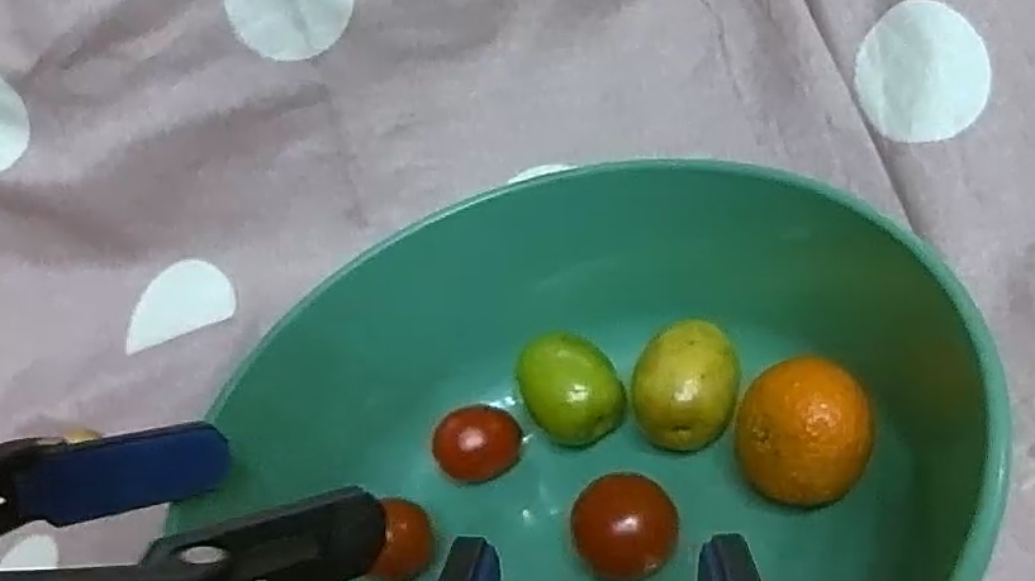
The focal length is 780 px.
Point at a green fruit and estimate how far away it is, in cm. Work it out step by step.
Position in the image: (683, 382)
Edge pixels: (685, 320), (685, 451)
Span in the image = 451 - 320 = 131 px
Real span: about 4.2 cm
Depth = focal length * real span / span in the image = 780 * 4.2 / 131 = 25.0 cm
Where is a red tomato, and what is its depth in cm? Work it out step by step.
Position in the image: (626, 525)
Edge pixels: (594, 481), (654, 571)
Span in the image = sqrt((654 - 594)^2 + (571 - 481)^2) = 108 px
Real span: about 3.1 cm
Depth = focal length * real span / span in the image = 780 * 3.1 / 108 = 22.4 cm
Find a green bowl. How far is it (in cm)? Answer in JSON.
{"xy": [612, 251], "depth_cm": 26.1}
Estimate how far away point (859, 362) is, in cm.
21.9
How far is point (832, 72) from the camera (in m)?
0.340
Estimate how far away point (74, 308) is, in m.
0.378
